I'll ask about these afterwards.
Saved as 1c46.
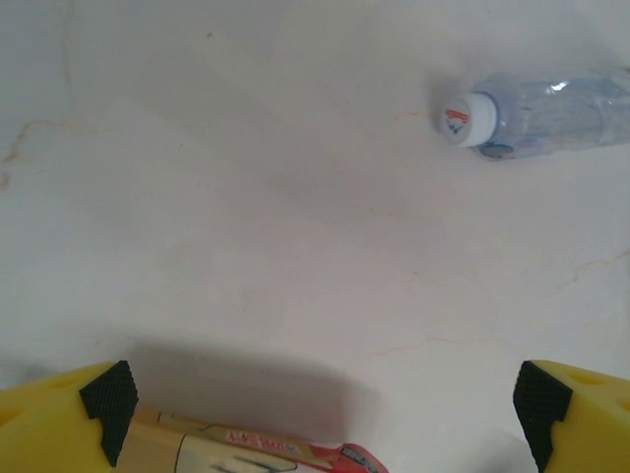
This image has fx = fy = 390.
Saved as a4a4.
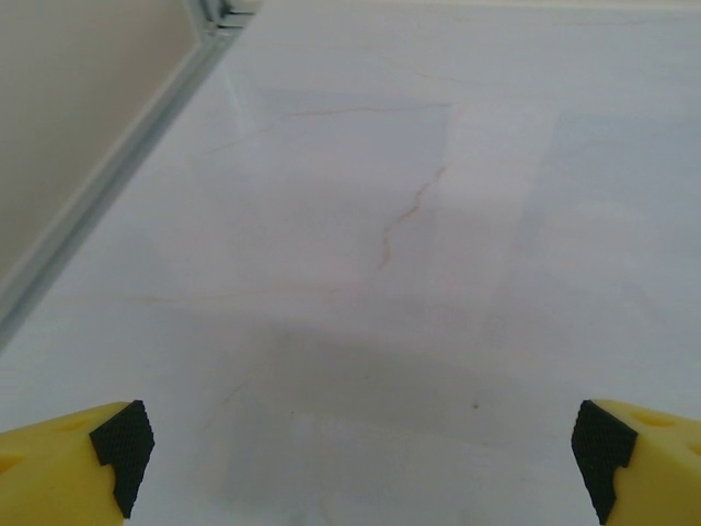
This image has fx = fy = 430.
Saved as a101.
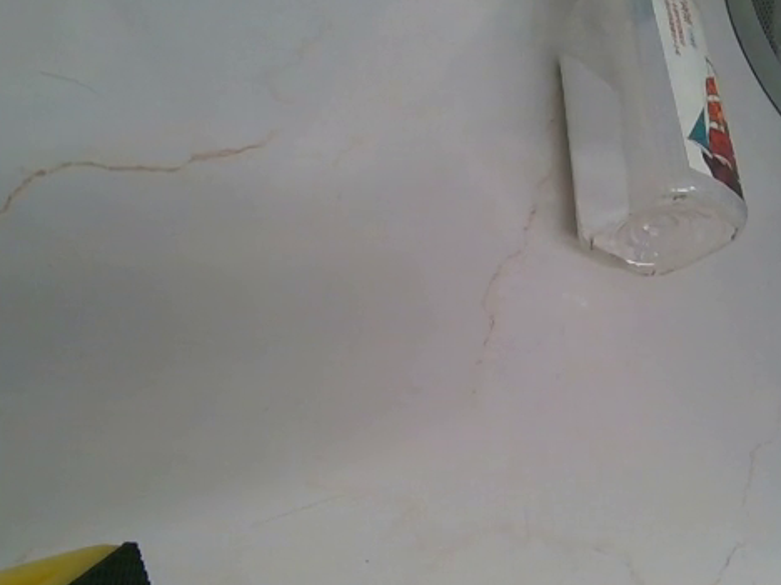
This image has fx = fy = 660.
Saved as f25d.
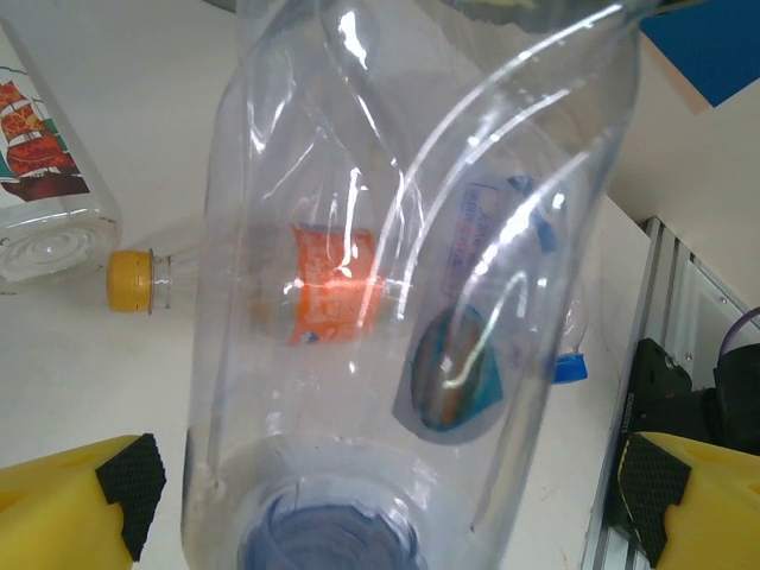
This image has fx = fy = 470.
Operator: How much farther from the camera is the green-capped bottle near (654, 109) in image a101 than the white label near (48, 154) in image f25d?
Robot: 67 millimeters
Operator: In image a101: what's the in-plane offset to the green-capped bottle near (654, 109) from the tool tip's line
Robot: 78 millimeters right, then 39 millimeters up
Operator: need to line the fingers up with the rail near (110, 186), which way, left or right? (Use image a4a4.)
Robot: Left
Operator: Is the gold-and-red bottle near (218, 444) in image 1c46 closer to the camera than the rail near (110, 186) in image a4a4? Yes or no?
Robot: Yes
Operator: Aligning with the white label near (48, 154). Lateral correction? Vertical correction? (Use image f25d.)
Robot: 146 millimeters left, then 36 millimeters up
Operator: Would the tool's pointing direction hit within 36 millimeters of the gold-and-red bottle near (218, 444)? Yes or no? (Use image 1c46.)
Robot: No
